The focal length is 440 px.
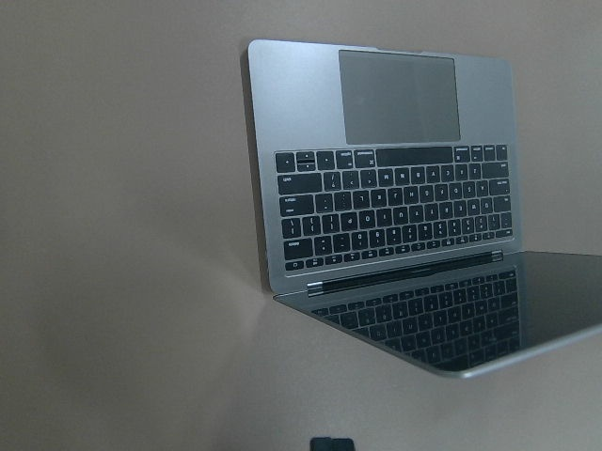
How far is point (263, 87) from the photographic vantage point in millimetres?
361

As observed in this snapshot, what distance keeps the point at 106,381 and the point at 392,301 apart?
219 mm

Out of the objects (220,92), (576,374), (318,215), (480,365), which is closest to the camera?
(480,365)

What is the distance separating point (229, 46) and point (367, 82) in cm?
12.8

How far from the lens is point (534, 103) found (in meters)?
0.51

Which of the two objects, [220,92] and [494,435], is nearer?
[220,92]

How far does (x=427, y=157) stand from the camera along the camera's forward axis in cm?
43.1

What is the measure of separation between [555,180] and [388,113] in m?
0.26

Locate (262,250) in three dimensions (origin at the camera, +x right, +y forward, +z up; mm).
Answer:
(-33, 370, -19)

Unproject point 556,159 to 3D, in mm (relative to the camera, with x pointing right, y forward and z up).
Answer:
(308, 527, 83)

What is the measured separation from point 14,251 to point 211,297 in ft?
0.46

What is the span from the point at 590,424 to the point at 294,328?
1.486 ft

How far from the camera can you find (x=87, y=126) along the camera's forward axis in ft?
1.03

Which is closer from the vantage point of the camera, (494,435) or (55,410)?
(55,410)

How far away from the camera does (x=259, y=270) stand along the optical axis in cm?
37.0

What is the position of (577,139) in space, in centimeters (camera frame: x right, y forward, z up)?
(34.4, 54.4, 11.1)

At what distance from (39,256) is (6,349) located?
6.6cm

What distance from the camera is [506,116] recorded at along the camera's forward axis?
0.48 meters

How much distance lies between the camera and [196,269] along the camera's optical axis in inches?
13.70

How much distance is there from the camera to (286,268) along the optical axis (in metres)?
0.37

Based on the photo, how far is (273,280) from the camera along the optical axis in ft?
1.20

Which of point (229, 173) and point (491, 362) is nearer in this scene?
point (491, 362)

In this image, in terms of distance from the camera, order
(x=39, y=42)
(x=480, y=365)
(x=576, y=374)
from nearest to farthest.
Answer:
(x=480, y=365) → (x=39, y=42) → (x=576, y=374)
